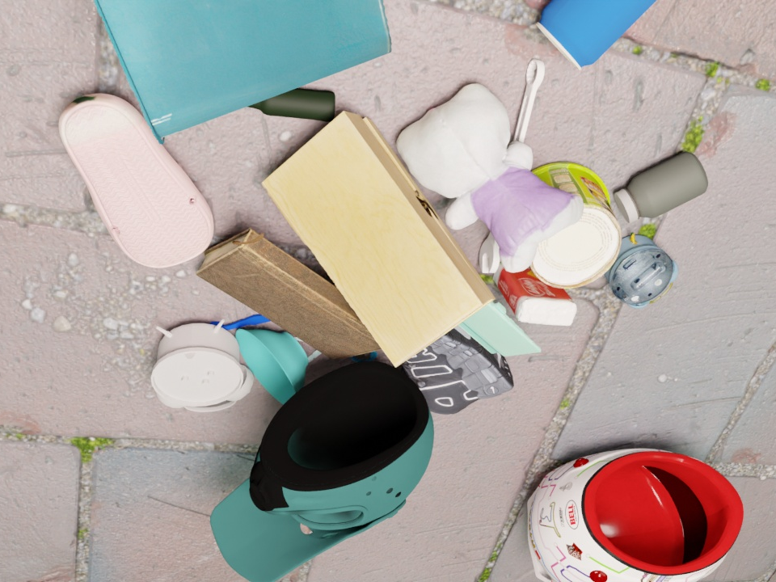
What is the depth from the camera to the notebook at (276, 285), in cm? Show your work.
Edges: (213, 245), (378, 348)
True size across the view ≈ 22.4 cm
Size in the image = √((378 - 213)² + (348 - 245)²) = 195 px
Focal length ≈ 740 px
Depth = focal length × true size / size in the image = 740 × 22.4 / 195 = 85.0 cm
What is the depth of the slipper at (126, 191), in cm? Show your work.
Edges: (71, 101), (190, 260)
True size across the view ≈ 21.3 cm
Size in the image = √((190 - 71)² + (260 - 101)²) = 199 px
Depth = focal length × true size / size in the image = 740 × 21.3 / 199 = 79.2 cm
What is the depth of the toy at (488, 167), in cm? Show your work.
Edges: (417, 119), (530, 266)
True size across the view ≈ 20.5 cm
Size in the image = √((530 - 417)² + (266 - 119)²) = 185 px
Depth = focal length × true size / size in the image = 740 × 20.5 / 185 = 82.0 cm
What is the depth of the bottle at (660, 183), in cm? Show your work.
Edges: (616, 214), (704, 168)
True size across the view ≈ 12.6 cm
Size in the image = √((704 - 616)² + (214 - 168)²) = 99 px
Depth = focal length × true size / size in the image = 740 × 12.6 / 99 = 94.2 cm
